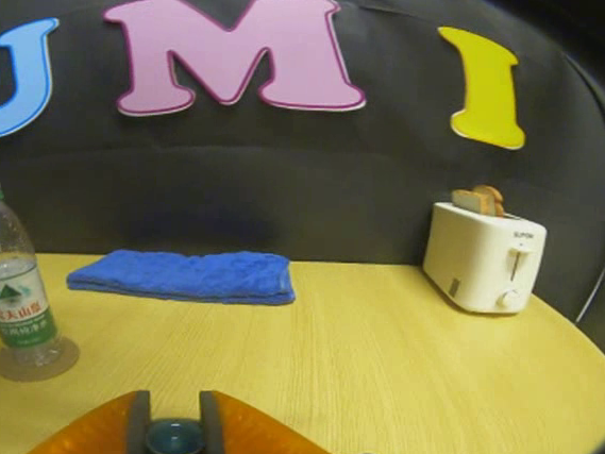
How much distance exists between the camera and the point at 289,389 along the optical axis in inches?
11.54

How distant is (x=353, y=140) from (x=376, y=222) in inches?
6.99

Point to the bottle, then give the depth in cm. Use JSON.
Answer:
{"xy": [13, 290], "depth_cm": 21.6}

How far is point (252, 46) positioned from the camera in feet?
1.630

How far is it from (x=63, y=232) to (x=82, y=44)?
0.438m

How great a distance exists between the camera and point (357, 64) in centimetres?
52.9

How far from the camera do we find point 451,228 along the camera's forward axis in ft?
1.907

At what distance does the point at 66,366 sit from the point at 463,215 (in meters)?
0.615

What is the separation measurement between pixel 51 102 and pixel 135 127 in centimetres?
17.7

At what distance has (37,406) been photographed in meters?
0.193

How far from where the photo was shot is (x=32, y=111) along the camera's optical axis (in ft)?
1.465

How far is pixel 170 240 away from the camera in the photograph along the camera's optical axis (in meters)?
0.615

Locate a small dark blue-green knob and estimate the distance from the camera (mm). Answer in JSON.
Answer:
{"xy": [174, 449], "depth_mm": 84}

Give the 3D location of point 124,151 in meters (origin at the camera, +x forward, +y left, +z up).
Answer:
(0.531, 0.299, 0.162)

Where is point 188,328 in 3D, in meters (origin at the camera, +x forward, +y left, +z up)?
(0.389, 0.137, -0.143)

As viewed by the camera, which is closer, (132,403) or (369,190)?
(132,403)

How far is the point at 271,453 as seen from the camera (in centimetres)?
8.2

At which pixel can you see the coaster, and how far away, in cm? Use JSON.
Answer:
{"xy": [35, 362], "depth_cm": 24.5}

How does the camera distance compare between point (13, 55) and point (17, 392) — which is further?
point (13, 55)

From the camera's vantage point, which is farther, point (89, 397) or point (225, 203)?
point (225, 203)
